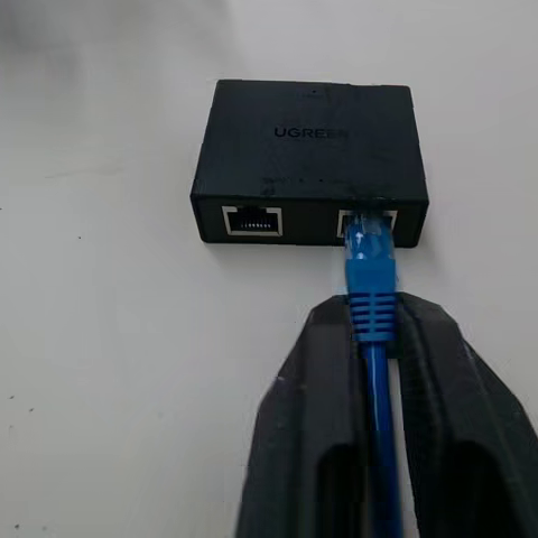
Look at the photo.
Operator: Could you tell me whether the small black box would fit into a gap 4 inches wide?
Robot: yes
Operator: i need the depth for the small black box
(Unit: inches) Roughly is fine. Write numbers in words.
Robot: four inches
